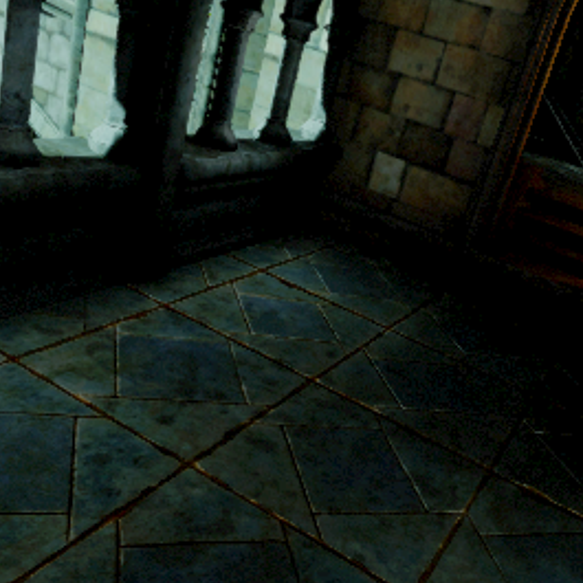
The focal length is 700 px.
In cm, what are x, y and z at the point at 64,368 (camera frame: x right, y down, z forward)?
(-137, 47, 451)

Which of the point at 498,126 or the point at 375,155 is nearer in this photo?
the point at 498,126

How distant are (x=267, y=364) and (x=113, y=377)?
1.10m

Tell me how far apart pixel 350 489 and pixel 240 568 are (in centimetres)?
91

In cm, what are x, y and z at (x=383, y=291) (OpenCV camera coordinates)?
(95, -1, 697)

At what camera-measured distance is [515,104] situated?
23.2ft

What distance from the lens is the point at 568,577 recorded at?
3704mm

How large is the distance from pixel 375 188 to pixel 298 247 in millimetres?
1368

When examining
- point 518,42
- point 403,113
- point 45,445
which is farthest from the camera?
point 403,113

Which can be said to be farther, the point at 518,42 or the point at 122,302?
the point at 518,42

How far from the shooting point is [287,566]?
11.1ft

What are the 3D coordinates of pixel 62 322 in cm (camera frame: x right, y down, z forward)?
(-154, 21, 502)

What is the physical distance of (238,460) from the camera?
4033 millimetres

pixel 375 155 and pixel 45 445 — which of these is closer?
pixel 45 445

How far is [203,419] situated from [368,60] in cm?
516

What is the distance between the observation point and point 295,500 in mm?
3824

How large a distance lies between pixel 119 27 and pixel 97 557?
12.2ft

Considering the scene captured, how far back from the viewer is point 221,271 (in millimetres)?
6469

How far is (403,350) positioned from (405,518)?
2.11m

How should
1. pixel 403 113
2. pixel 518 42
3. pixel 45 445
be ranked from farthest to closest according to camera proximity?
pixel 403 113 → pixel 518 42 → pixel 45 445

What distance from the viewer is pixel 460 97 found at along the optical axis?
7481 mm

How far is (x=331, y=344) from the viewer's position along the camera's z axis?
563cm

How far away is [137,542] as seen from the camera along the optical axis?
334cm
